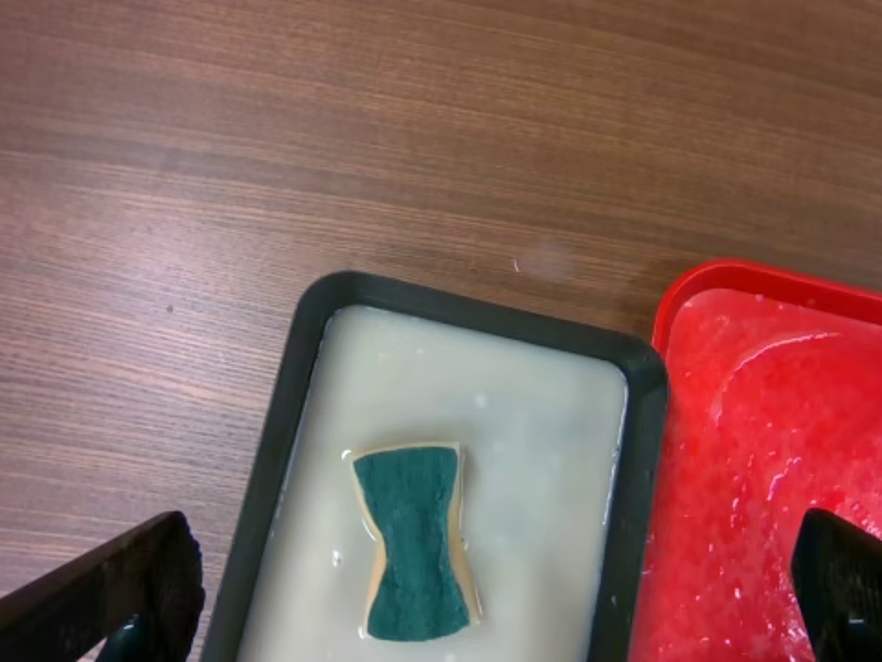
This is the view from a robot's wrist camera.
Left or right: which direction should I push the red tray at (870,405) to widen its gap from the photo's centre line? right
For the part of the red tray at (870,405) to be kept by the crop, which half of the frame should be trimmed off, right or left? left
